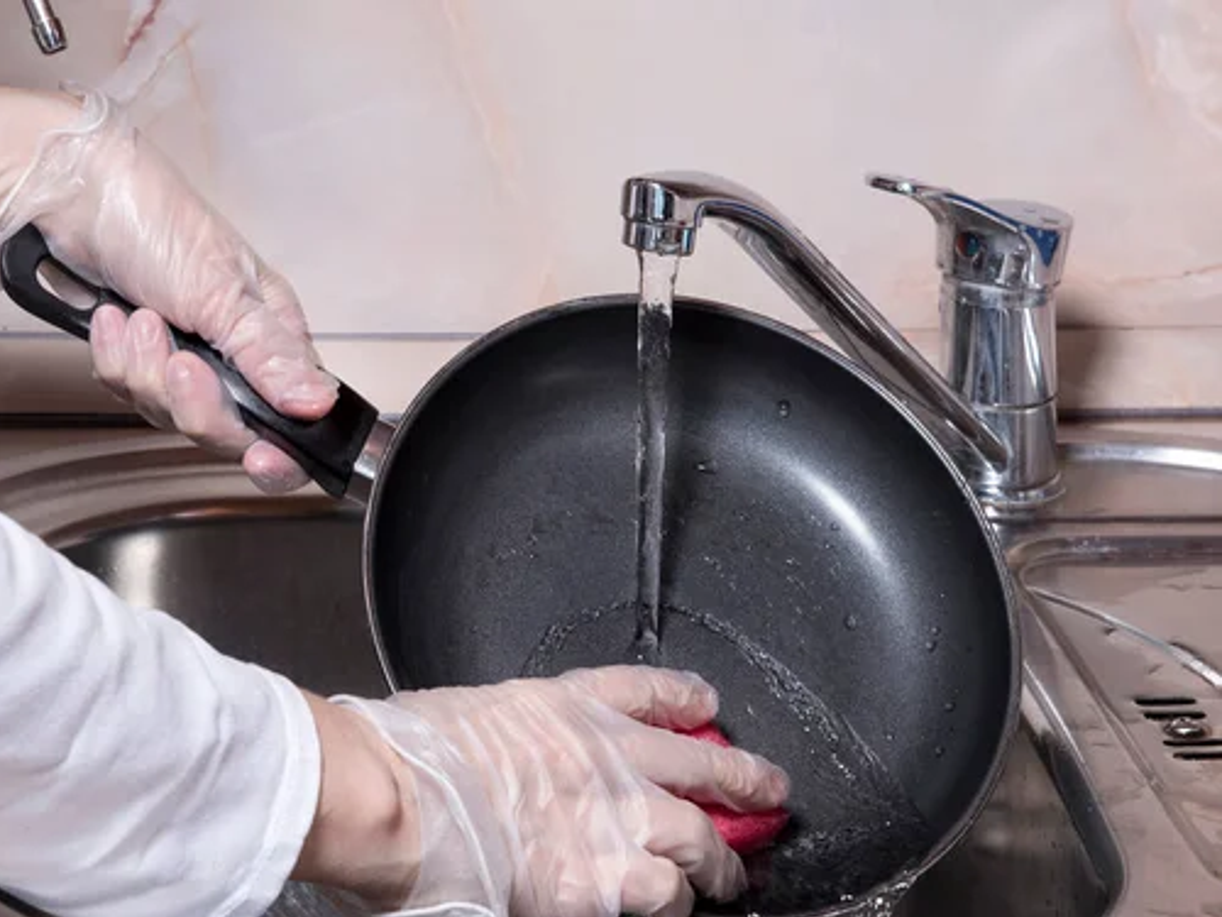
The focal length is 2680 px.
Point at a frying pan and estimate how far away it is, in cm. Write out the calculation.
Location: (751, 558)
Edge pixels: (32, 228), (1015, 720)
Size in pixels = sqrt((1015 - 32)**2 + (720 - 228)**2) = 1099 px
True size ~ 45.6 cm
Depth = focal length * true size / size in pixels = 2680 * 45.6 / 1099 = 111.2 cm
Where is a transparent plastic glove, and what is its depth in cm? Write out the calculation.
Location: (563, 805)
Edge pixels: (421, 830), (778, 771)
Size in pixels = sqrt((778 - 421)**2 + (830 - 771)**2) = 362 px
True size ~ 12.9 cm
Depth = focal length * true size / size in pixels = 2680 * 12.9 / 362 = 95.5 cm
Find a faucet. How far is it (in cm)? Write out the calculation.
Location: (973, 311)
Edge pixels: (631, 179), (1052, 390)
Size in pixels = sqrt((1052 - 631)**2 + (390 - 179)**2) = 471 px
True size ~ 20.5 cm
Depth = focal length * true size / size in pixels = 2680 * 20.5 / 471 = 116.6 cm
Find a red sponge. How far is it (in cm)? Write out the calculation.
Location: (739, 820)
Edge pixels: (697, 729), (758, 849)
Size in pixels = sqrt((758 - 697)**2 + (849 - 729)**2) = 135 px
True size ~ 5.1 cm
Depth = focal length * true size / size in pixels = 2680 * 5.1 / 135 = 101.2 cm
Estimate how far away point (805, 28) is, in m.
1.275
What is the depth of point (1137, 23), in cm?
127.3
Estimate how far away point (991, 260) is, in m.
1.166
